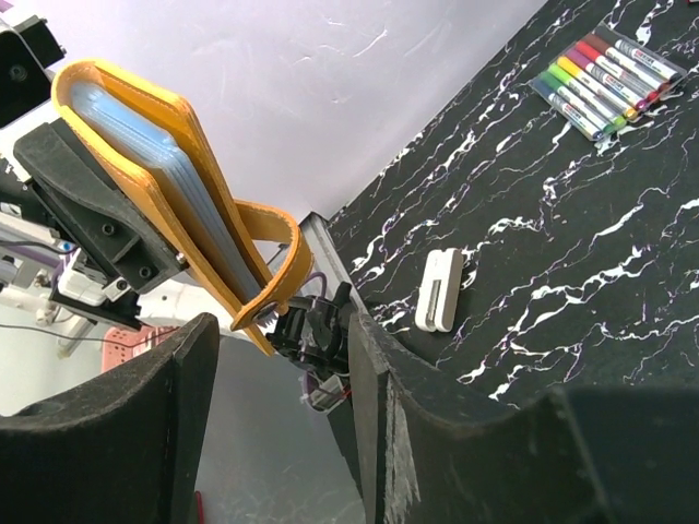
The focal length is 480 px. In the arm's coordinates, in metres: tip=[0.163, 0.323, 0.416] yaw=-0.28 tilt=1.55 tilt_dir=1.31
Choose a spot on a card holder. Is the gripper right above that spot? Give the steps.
Card holder: pixel (149, 191)
Where the gripper would land: (644, 506)
Gap right in the image ≈ 0.006 m, after correcting for the viewing angle (in raw pixels, the point is left of the landing spot)
Gap up in the image ≈ 0.015 m
Image right, in the arm's axes = (cos(yaw), sin(yaw)) = (cos(-0.28), sin(-0.28)) = (0.961, -0.276)
Image up, in the arm's axes = (-sin(yaw), cos(yaw)) = (0.276, 0.961)
Move = gap right · image right + gap up · image up = 0.006 · (0.961, -0.276) + 0.015 · (0.276, 0.961) = (0.010, 0.013) m
New position = tip + move = (0.163, 0.323) + (0.010, 0.013) = (0.173, 0.336) m
Length of the move = √(0.010² + 0.013²) = 0.016 m
Lined up (within 0.02 m)? 0.016 < 0.02, so yes
